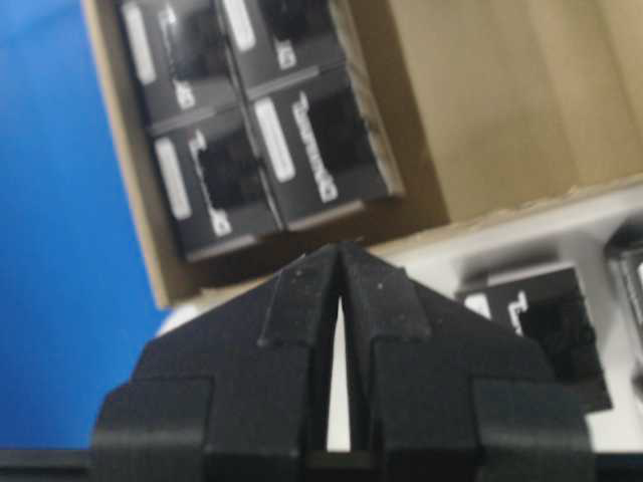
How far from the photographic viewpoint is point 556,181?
30.3cm

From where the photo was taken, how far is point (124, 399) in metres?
0.08

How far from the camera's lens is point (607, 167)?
29.7 centimetres

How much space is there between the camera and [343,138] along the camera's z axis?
0.28 metres

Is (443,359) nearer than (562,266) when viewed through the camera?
Yes

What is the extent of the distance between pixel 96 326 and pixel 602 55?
0.29 meters

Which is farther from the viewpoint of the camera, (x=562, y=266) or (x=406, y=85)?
(x=406, y=85)

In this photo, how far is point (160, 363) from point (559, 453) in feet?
0.17

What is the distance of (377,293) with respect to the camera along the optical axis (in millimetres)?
114

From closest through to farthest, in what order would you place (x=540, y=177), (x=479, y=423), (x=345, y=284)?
1. (x=479, y=423)
2. (x=345, y=284)
3. (x=540, y=177)

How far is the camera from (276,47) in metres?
0.28

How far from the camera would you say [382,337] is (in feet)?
0.31

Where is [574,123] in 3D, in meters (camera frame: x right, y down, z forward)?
(0.113, -0.058, 0.300)

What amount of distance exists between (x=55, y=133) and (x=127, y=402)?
1.063 feet

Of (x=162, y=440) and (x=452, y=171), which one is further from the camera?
(x=452, y=171)

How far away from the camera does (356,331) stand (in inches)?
4.82

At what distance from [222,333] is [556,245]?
0.699ft

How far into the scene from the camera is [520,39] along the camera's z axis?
1.000ft

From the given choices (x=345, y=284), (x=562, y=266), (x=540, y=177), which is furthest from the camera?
(x=540, y=177)

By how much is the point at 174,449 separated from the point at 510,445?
40 mm

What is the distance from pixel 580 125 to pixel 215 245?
174 millimetres

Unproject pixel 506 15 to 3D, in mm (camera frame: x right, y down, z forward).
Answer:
(84, -110, 306)

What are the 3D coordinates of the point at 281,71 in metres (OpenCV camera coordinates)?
(-0.019, -0.077, 0.281)
